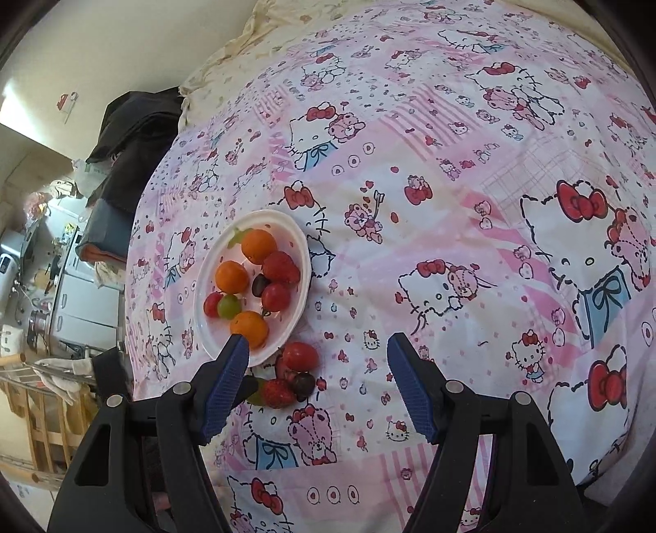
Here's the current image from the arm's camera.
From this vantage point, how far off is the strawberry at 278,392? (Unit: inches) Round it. Roughly 9 in.
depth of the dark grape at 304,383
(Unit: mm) Roughly 216 mm.
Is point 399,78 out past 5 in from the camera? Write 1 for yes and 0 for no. 1
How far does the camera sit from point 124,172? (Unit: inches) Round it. Roughly 25 in.
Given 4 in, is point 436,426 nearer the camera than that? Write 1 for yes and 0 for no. 1
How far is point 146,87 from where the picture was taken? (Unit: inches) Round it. Roughly 37 in.
